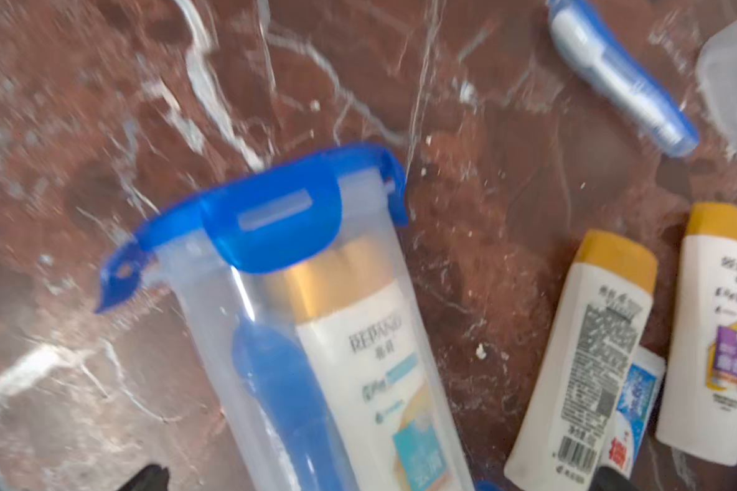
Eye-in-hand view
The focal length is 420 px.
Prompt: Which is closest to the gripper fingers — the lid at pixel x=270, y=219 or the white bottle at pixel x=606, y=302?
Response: The lid.

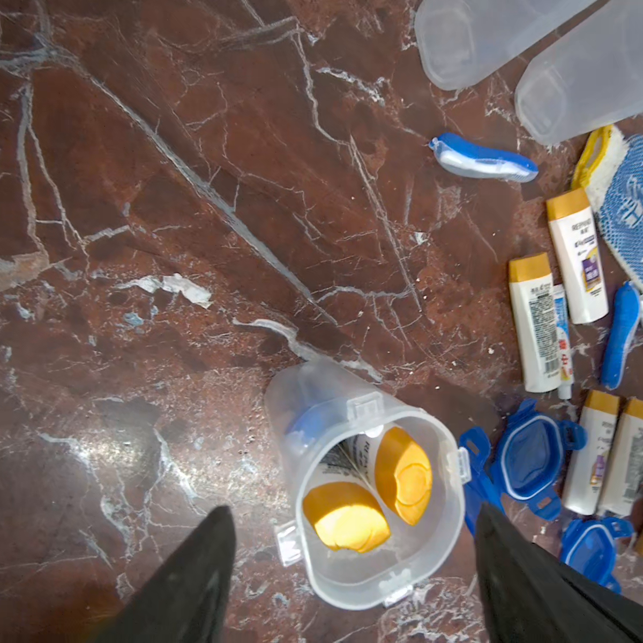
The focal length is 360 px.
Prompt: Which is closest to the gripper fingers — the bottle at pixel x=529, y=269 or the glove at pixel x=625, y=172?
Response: The bottle.

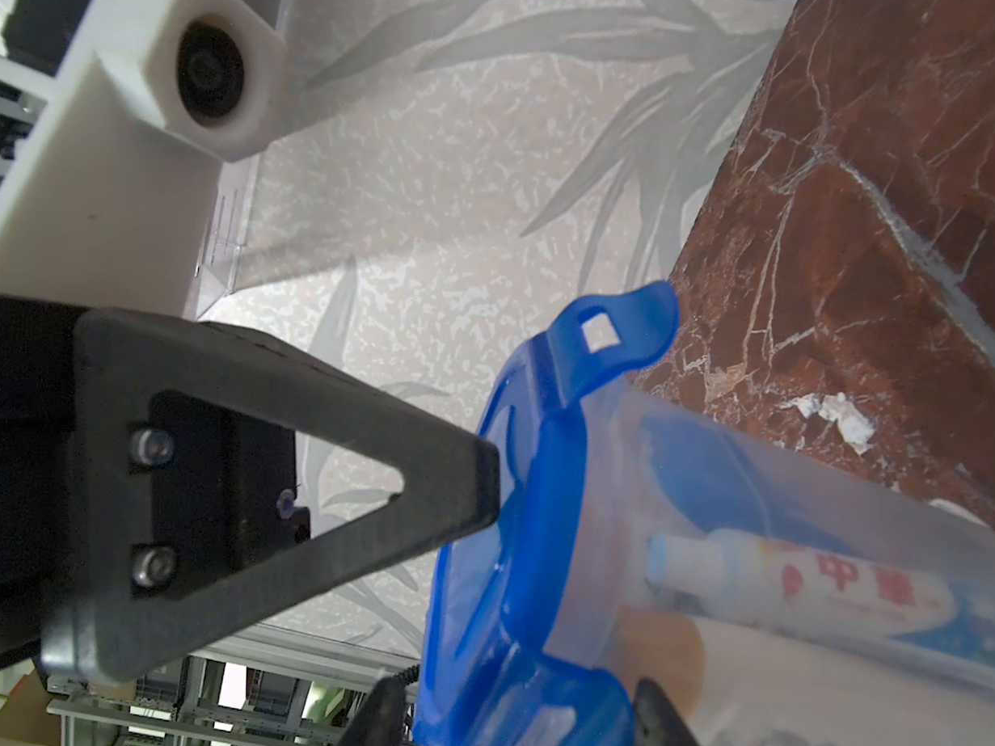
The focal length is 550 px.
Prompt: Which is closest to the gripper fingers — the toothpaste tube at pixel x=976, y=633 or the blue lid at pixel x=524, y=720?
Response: The blue lid.

